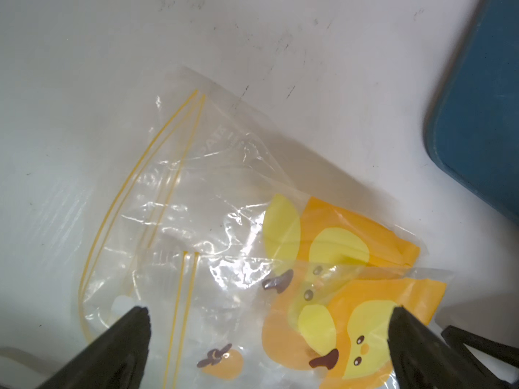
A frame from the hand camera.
Input: You're looking through the wrist camera. How would you move to aim straight at the blue tray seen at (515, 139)? No need to be exact. Spell it out.
Output: right two hundred thirty-three millimetres, then up eighteen millimetres
Input: Work out how far the blue tray is from the camera's viewpoint. No need to be exact. Spell it out.
Output: two hundred twenty-nine millimetres
